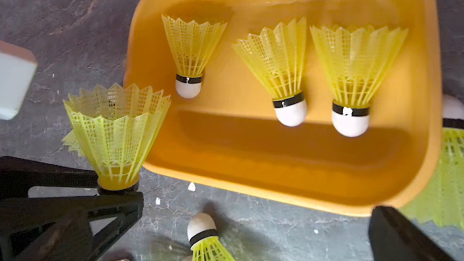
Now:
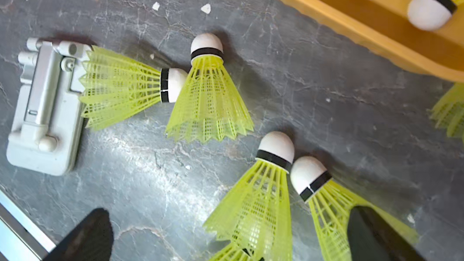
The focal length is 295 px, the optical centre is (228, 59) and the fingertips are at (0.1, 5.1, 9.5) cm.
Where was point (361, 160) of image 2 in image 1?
out of view
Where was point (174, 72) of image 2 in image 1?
out of view
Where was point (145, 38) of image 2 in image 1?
[160, 233]
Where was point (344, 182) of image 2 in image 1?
out of view
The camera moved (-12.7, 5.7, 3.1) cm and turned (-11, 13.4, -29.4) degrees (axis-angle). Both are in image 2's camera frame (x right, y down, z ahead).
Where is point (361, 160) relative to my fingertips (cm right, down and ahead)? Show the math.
Same point in image 1: out of view, so can't triangulate
Depth by eye ≈ 22.4 cm
Right of the camera ≈ 10.1 cm
Down from the camera ≈ 7.2 cm
Offset = (right, down, depth) − fingertips = (10.1, 7.2, 22.4) − (0.1, 5.1, 9.5) = (10.0, 2.1, 12.9) cm
If I closed now, would that point be between the fingertips? no
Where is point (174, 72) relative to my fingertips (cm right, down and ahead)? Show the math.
Same point in image 1: out of view, so can't triangulate
Depth by eye ≈ 23.9 cm
Right of the camera = (x − centre x) × depth / focal length = (174 − 228) × 23.9 / 295 = -4.4 cm
Down from the camera = (y − centre y) × depth / focal length = (72 − 59) × 23.9 / 295 = 1.1 cm
Offset = (right, down, depth) − fingertips = (-4.4, 1.1, 23.9) − (0.1, 5.1, 9.5) = (-4.5, -4.0, 14.4) cm
If I closed now, would that point be between the fingertips? no
